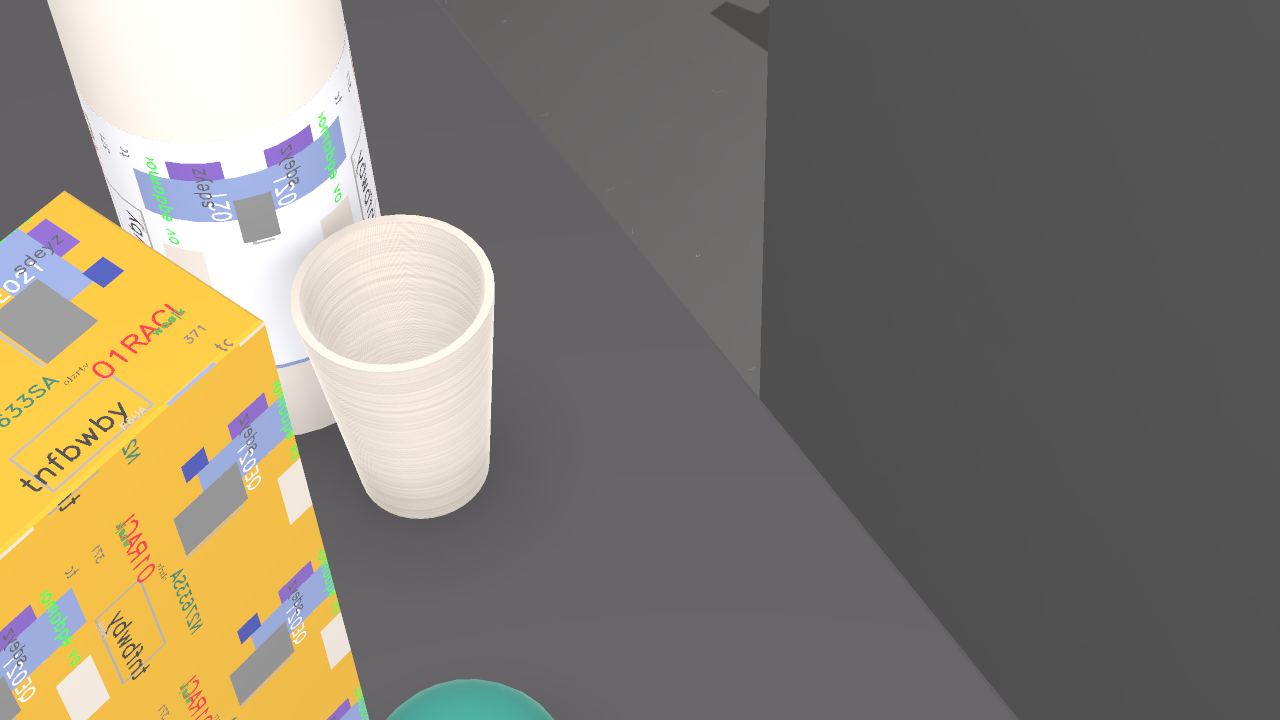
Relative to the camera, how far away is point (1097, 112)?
45.10 inches

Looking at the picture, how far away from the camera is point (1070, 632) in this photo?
1.46m

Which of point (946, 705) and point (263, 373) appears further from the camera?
point (946, 705)

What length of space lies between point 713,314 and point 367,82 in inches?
40.25

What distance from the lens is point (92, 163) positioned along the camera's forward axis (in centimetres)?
87.9

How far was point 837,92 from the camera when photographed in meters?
1.41

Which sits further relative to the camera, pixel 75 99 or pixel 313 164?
pixel 75 99

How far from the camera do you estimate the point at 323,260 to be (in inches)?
28.31

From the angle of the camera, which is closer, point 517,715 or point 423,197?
point 517,715

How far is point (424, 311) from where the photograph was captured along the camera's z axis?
0.75 m

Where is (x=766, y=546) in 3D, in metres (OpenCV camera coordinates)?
(0.044, 0.065, 0.757)

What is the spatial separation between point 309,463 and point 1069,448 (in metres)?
0.68

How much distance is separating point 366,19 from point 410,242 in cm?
22.7

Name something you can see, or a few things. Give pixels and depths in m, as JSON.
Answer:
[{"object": "cup", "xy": [398, 318], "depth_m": 0.756}]

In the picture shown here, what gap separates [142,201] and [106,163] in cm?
1.7

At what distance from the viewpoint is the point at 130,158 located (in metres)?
0.68

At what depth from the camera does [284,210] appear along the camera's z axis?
0.70 metres

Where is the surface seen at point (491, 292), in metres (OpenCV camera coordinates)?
(-0.048, -0.022, 0.704)
